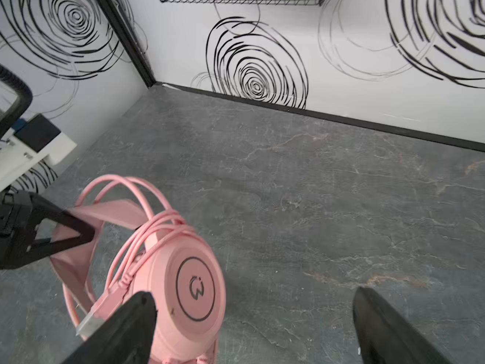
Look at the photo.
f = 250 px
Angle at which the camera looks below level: 53 deg
